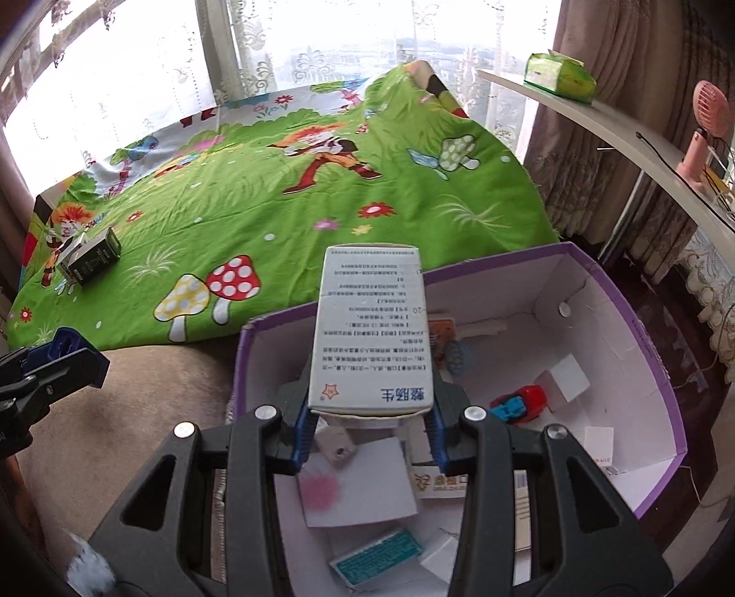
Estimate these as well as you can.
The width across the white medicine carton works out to 0.039 meters.
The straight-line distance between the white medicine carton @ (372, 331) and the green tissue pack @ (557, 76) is 0.564 meters.
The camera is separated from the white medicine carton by 0.094 meters.
